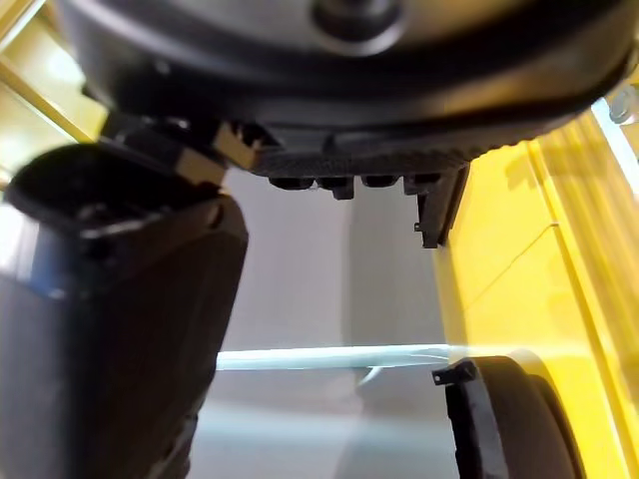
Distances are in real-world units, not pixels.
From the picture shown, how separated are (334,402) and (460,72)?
0.917 metres

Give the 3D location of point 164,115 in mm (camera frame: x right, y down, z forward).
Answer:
(-28, -22, 51)

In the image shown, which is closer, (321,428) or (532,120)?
(532,120)

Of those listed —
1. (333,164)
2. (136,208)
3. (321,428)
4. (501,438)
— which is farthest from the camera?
(321,428)

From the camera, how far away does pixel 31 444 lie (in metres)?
0.044

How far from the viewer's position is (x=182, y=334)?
62mm

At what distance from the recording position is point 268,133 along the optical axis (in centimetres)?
5.9

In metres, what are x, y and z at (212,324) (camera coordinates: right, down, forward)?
(-0.028, 0.019, 0.073)

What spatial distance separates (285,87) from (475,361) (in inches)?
9.31

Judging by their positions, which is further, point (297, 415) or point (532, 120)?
point (297, 415)

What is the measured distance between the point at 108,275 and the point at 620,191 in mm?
198

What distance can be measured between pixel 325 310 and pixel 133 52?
91.5 cm

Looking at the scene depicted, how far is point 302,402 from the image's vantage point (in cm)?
85.2

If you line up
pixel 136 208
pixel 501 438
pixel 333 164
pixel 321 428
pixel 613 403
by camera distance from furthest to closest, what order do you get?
pixel 321 428 > pixel 501 438 > pixel 613 403 > pixel 333 164 > pixel 136 208

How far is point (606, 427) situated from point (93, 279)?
194mm

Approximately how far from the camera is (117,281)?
0.143 feet

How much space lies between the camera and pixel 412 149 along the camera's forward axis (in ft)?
0.207

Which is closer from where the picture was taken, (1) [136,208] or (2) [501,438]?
(1) [136,208]

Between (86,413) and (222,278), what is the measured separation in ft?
0.110

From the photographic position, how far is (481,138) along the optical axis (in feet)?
0.183

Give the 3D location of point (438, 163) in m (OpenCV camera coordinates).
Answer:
(0.027, -0.020, 0.074)

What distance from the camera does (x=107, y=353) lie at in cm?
4.5

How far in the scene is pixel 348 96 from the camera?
4.6 centimetres
